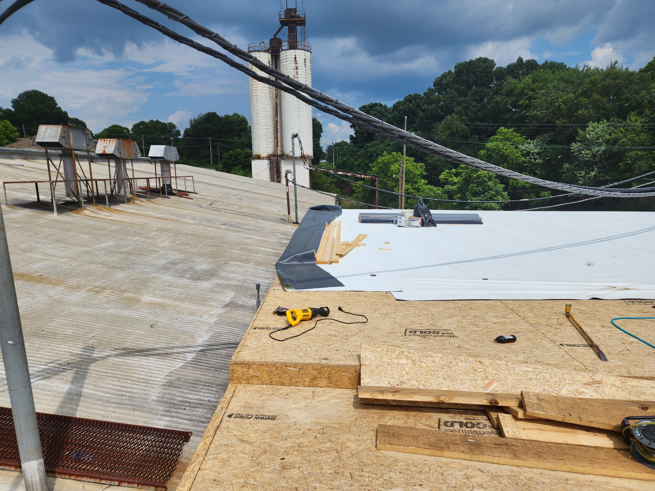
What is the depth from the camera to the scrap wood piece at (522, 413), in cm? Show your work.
Edge pixels: (503, 407), (541, 419)
True size across the line of sight ≈ 40.8 cm
Size in pixels = √((541 - 503)² + (419 - 407)²) = 40 px
Focal length ≈ 370 px
Distance = focal length × true size / size in pixels = 370 × 40.8 / 40 = 377.4 cm
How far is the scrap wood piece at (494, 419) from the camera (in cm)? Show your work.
Edge pixels: (495, 406), (495, 428)
True size across the line of sight ≈ 23.4 cm
Size in pixels = 428 - 406 = 22 px
Distance = focal length × true size / size in pixels = 370 × 23.4 / 22 = 393.5 cm
